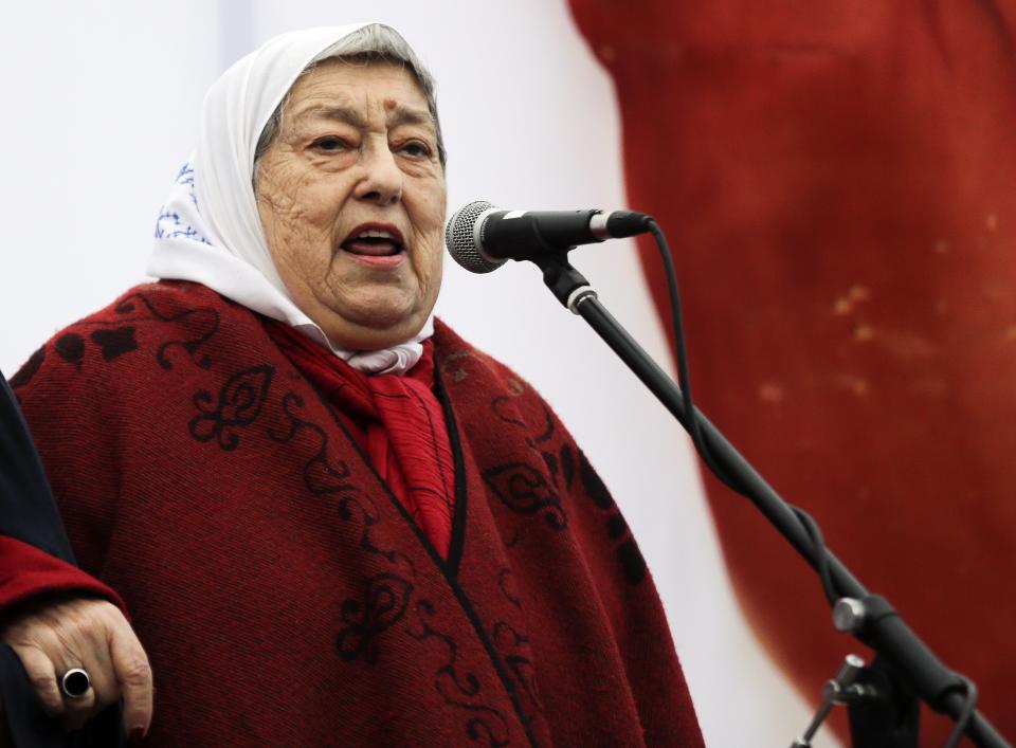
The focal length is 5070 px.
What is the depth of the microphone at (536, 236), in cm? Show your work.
Edge pixels: (445, 231), (651, 231)
True size parallel to the image plane ≈ 15.3 cm
Size in the image = 651 − 445 = 206 px
Depth = focal length × true size ÷ size in the image = 5070 × 15.3 ÷ 206 = 376.6 cm
